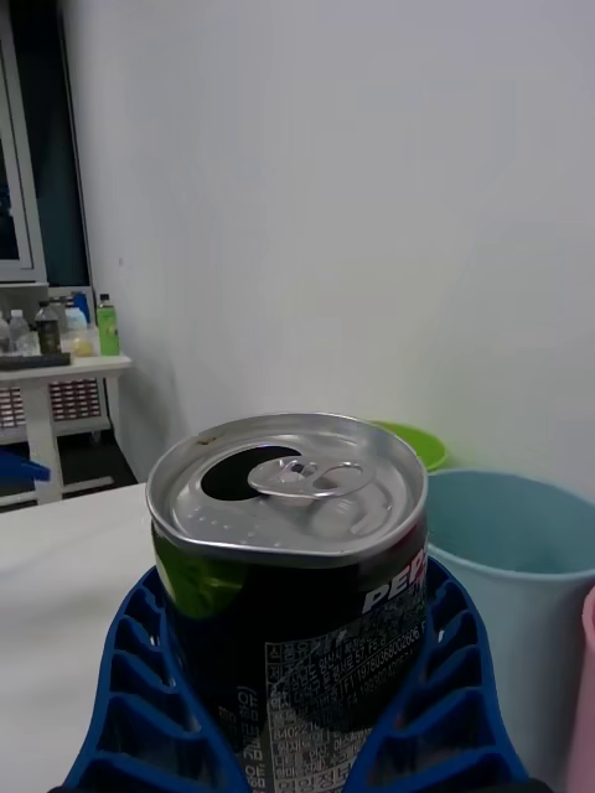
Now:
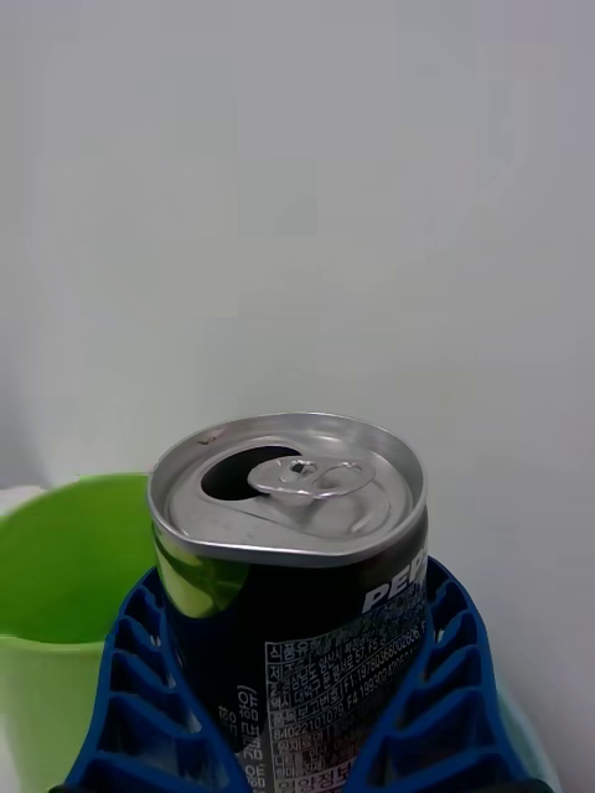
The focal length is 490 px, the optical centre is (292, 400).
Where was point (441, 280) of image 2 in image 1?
[569, 289]
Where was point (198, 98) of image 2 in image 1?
[422, 197]
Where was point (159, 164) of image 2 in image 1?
[391, 233]
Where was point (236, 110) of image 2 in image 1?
[447, 204]
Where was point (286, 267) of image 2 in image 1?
[476, 288]
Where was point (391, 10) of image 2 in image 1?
[539, 158]
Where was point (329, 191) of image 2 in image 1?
[504, 246]
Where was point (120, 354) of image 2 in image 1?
[349, 354]
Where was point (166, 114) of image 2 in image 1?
[399, 206]
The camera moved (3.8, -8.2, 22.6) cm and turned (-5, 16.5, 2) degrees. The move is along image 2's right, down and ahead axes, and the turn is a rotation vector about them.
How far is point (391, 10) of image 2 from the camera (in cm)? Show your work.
Match in image 1: (539, 158)
Lens distortion: too large to triangulate
Depth ≈ 19.9 cm
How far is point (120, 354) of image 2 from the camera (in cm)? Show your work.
Match in image 1: (349, 354)
Lens distortion: small
Corrected for the turn = (349, 354) rotated by (5, -16.5, -2) degrees = (204, 310)
Shift in x = 204 - 120 = 84 px
Pixels from centre = 204 - 292 = -88 px
Depth = (focal length × move right - pixels from centre × move ahead) / shift = (490 × 3.8 - (-88) × 22.6) / 84 = (1862 - (-1988.8)) / 84 = 3850.8 / 84 = 45.8 cm
